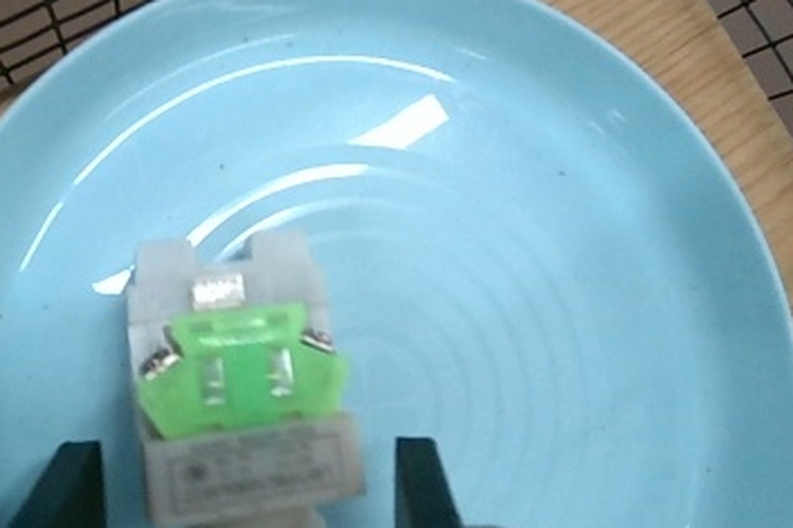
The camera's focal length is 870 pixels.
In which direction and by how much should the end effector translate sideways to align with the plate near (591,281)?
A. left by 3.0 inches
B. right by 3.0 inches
B. right by 3.0 inches
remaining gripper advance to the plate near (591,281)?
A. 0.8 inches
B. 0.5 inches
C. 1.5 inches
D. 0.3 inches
C. 1.5 inches
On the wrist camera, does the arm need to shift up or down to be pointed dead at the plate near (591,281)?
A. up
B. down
A. up
